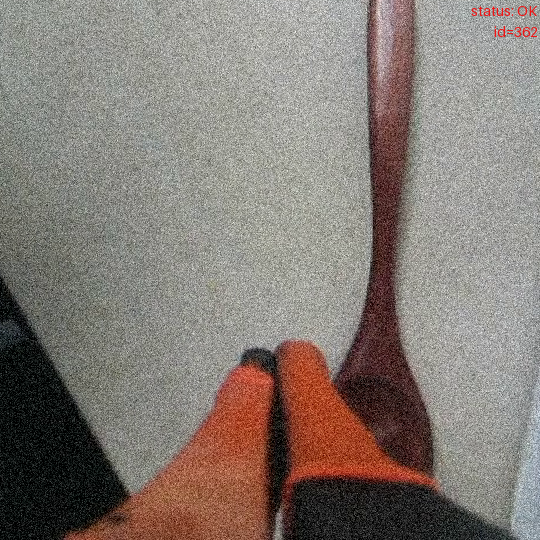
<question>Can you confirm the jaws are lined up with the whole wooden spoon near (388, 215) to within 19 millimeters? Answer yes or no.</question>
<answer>no</answer>
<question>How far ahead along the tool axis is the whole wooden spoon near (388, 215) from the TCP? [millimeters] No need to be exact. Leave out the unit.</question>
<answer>85</answer>
